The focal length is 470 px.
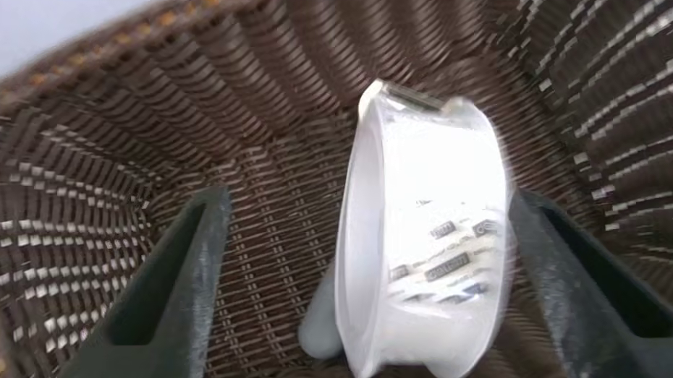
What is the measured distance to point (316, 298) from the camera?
22.4cm

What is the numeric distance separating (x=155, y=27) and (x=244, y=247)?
12.6cm

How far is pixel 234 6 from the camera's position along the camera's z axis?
180 mm

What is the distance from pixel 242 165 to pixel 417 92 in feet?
0.351

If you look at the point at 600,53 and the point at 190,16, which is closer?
the point at 190,16

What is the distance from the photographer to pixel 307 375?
0.231 m

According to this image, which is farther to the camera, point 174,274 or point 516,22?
point 516,22

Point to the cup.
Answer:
(425, 235)

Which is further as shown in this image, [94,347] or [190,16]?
[190,16]

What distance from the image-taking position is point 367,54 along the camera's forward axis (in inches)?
9.31

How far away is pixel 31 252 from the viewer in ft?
0.664

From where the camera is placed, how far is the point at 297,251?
0.257m

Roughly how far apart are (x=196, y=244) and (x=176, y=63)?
125mm

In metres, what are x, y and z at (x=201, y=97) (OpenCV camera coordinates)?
(-0.063, -0.043, 0.220)

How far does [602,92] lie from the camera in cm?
20.9

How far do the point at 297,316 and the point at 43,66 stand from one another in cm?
16.4

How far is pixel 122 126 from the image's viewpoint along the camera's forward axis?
22.1cm

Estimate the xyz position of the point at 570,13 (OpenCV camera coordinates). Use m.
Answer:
(0.104, -0.078, 0.211)
